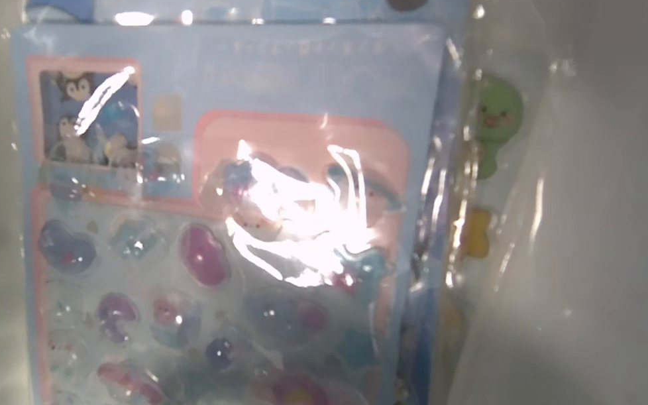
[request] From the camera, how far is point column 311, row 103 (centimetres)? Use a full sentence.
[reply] From where the picture was taken, point column 311, row 103 is about 8.7 cm away.
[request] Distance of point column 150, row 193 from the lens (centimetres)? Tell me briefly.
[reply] Point column 150, row 193 sits 9.2 cm from the camera.
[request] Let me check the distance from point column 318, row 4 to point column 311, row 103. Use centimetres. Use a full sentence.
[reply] In the real scene, point column 318, row 4 and point column 311, row 103 are separated by 1.6 cm, point to point.
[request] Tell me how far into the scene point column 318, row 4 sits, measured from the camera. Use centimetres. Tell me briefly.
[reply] The camera depth at point column 318, row 4 is 8.3 cm.
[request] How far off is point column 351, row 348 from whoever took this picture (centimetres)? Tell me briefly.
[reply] The camera depth at point column 351, row 348 is 9.6 cm.
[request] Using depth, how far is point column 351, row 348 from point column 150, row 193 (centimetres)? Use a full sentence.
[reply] The real-world distance between point column 351, row 348 and point column 150, row 193 is approximately 5.3 cm.
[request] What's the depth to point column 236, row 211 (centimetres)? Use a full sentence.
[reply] In camera coordinates, point column 236, row 211 has a depth of 9.1 cm.
